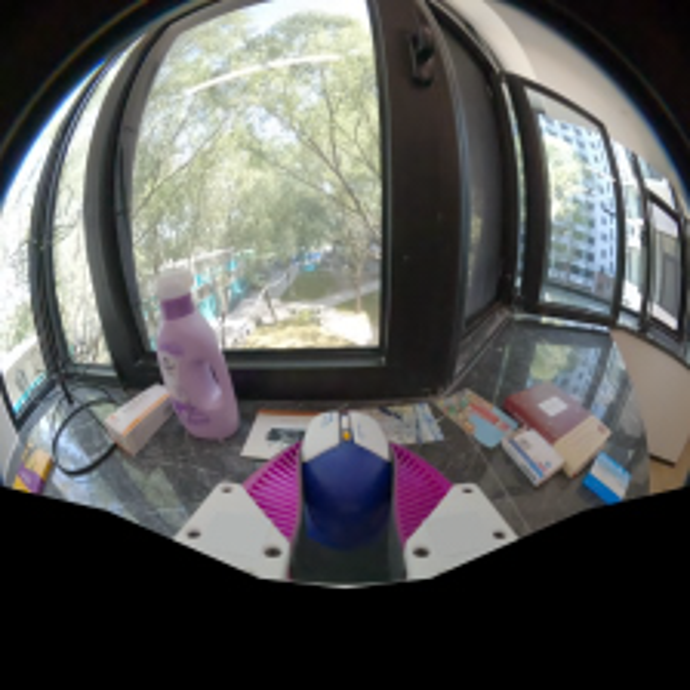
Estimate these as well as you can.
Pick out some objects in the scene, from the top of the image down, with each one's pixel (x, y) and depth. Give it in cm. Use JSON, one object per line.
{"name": "purple detergent bottle", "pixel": [192, 365], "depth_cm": 34.1}
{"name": "dark red box", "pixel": [546, 408], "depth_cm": 37.9}
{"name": "colorful card", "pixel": [472, 414], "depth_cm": 44.0}
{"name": "beige box", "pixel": [133, 423], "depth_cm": 33.6}
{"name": "colorful card", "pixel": [414, 423], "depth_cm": 43.3}
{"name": "colorful card", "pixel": [272, 432], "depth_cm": 41.3}
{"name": "white box", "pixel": [531, 451], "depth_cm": 30.8}

